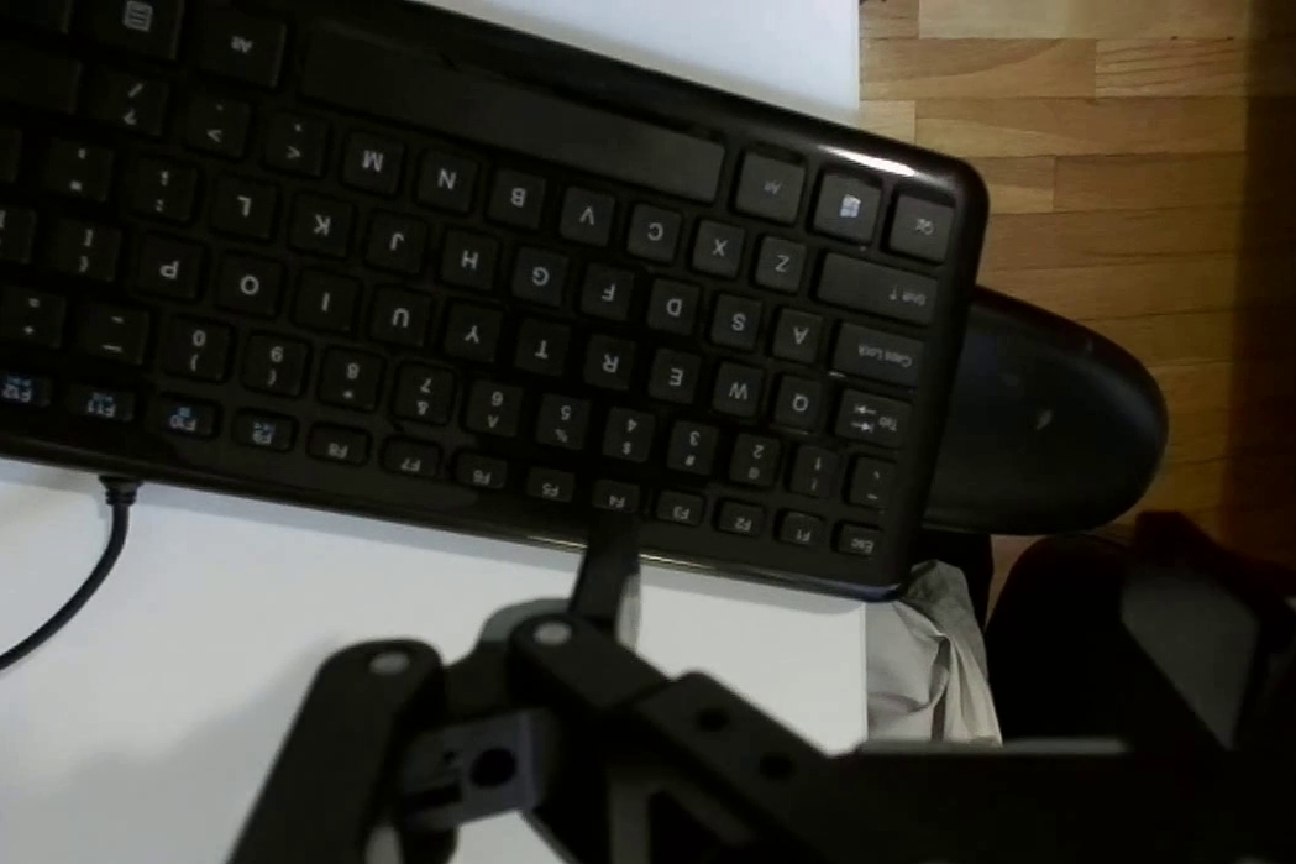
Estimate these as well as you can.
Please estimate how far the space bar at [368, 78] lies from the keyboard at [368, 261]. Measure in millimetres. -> 47 mm.
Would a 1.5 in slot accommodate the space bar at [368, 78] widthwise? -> Yes.
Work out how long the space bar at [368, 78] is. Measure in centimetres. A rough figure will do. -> 11 cm.
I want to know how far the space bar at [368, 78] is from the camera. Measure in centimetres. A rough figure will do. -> 23 cm.
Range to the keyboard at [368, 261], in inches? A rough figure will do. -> 9 in.
